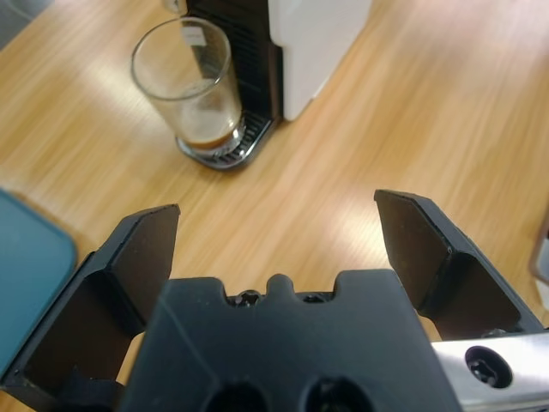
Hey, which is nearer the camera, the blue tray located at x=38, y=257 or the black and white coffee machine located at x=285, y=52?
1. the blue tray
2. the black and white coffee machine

2. the black and white coffee machine

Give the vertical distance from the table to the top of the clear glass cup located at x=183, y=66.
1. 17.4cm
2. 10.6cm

2. 10.6cm

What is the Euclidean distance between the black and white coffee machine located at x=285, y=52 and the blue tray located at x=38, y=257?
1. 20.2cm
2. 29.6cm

2. 29.6cm

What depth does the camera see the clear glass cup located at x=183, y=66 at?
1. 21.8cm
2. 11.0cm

1. 21.8cm

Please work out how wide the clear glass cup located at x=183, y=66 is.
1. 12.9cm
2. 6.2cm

2. 6.2cm

